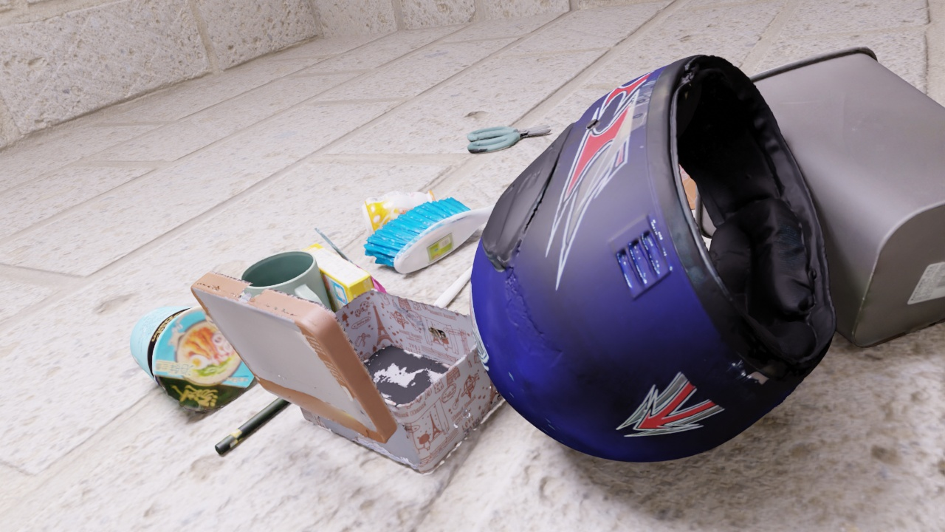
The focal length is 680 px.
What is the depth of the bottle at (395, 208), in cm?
100.5
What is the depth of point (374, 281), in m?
0.791
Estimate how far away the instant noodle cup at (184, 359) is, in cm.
72.7
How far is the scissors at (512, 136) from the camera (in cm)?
130.1
